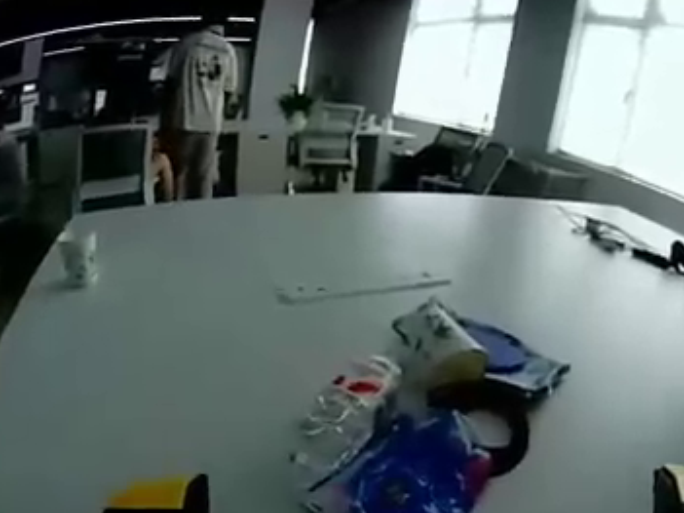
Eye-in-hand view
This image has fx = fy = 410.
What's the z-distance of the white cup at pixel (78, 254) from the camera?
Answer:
Approximately 0.560 m.
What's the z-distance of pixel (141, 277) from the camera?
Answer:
Approximately 0.627 m.
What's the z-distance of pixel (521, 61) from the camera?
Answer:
Approximately 2.798 m.
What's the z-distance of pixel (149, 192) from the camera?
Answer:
Approximately 2.099 m.
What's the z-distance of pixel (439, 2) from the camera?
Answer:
Approximately 3.660 m.
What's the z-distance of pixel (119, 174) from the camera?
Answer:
Approximately 1.994 m.
